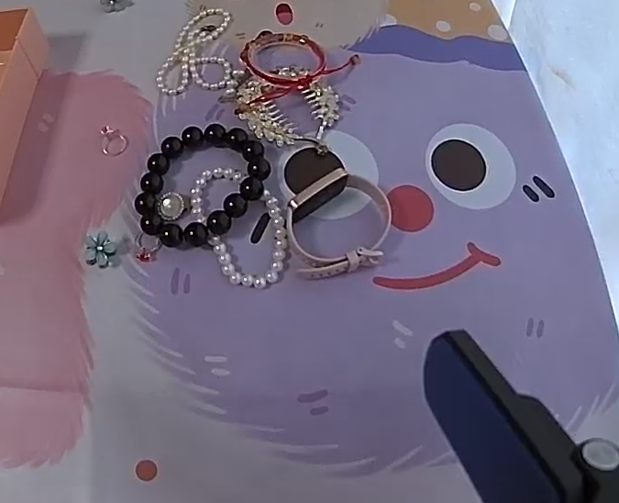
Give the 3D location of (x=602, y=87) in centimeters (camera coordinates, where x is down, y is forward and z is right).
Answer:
(-9.5, 31.8, 19.4)

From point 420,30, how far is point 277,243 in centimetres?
22.0

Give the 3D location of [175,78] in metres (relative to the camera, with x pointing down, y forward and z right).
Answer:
(-0.130, 0.401, -0.099)

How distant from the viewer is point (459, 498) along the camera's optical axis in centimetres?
29.6

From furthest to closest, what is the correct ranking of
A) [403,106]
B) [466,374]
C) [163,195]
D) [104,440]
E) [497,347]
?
1. [403,106]
2. [163,195]
3. [497,347]
4. [104,440]
5. [466,374]

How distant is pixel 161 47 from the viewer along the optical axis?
1.356 ft

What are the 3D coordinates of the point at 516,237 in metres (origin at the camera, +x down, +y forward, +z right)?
(-0.006, 0.359, 0.140)

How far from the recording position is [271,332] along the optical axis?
0.330 meters

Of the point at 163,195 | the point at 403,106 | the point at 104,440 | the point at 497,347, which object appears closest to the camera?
the point at 104,440

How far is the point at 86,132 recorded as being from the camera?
37.9cm

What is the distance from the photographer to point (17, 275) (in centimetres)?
33.4

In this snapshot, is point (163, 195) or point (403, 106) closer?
point (163, 195)

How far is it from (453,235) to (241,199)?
0.455ft

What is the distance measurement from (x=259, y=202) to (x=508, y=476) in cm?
29.3

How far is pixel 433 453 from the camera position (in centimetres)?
30.6

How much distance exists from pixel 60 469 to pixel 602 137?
39.3 centimetres

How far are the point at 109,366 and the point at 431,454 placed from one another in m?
0.196

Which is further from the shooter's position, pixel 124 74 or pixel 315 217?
pixel 124 74

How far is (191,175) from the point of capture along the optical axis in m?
0.368

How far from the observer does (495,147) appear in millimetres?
385

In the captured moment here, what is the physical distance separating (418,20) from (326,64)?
0.096m

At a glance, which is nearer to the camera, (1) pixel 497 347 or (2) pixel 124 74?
(1) pixel 497 347

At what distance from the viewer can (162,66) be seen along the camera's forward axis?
15.66 inches
